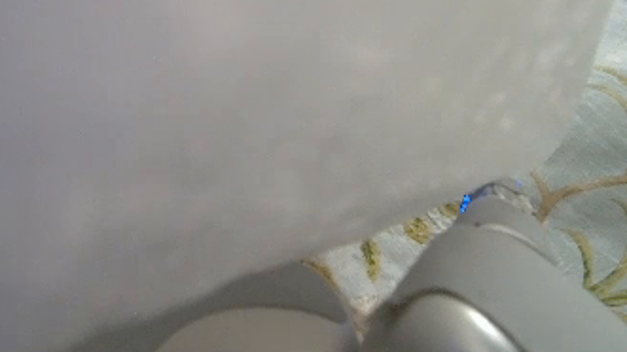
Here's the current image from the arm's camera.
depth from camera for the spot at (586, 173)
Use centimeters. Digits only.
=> 50.1
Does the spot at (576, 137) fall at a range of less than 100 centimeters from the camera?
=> yes
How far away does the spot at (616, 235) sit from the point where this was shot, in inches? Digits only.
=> 19.1
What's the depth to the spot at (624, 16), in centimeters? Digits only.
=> 55.1
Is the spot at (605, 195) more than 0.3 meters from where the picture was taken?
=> yes
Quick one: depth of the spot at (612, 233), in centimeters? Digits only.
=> 48.6
